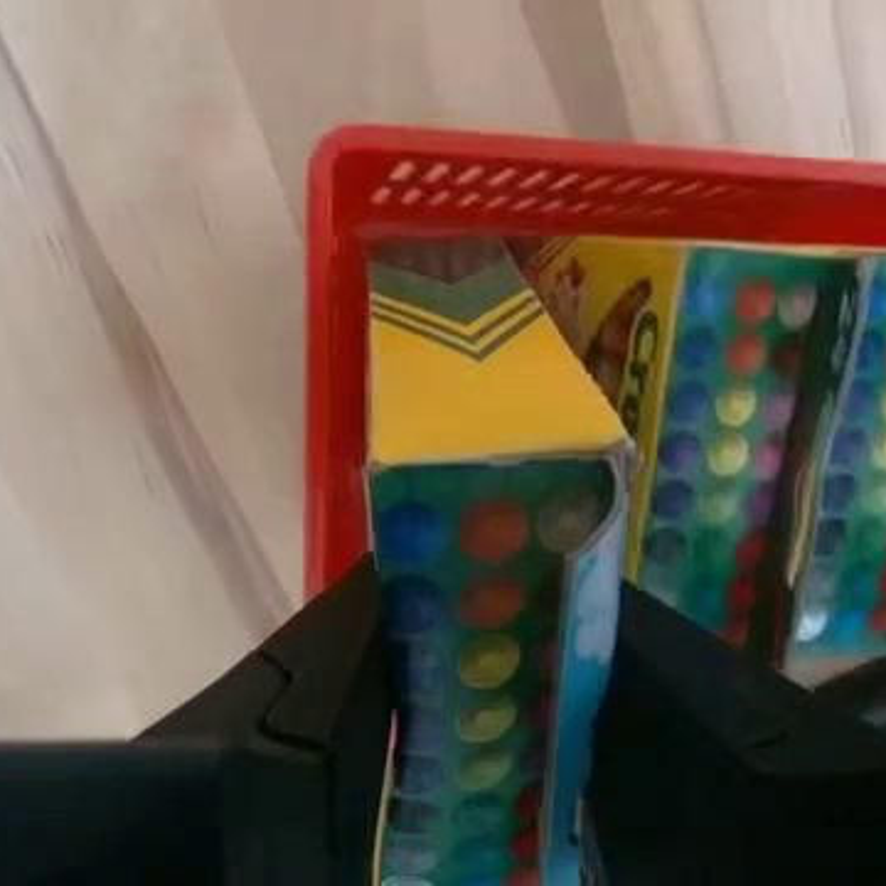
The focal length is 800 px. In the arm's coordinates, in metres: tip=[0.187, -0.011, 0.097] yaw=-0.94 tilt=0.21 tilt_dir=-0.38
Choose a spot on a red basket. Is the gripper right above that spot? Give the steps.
Red basket: at (412, 183)
Going straight down, the gripper lands at: (491, 584)
Gap right in the image ~ 0.000 m
Gap up in the image ~ 0.057 m
Image right, in the arm's axes = (cos(yaw), sin(yaw)) = (cos(-0.94), sin(-0.94)) = (0.590, -0.808)
Image up, in the arm's axes = (-sin(yaw), cos(yaw)) = (0.808, 0.590)
Move = gap right * image right + gap up * image up = 0.000 * (0.590, -0.808) + 0.057 * (0.808, 0.590) = (0.046, 0.034) m
Target = tip + move = (0.187, -0.011) + (0.046, 0.034) = (0.233, 0.023) m
Length of the move = sqrt(0.046**2 + 0.034**2) = 0.057 m
Lined up (within 0.02 m)? 0.057 >= 0.02, so no
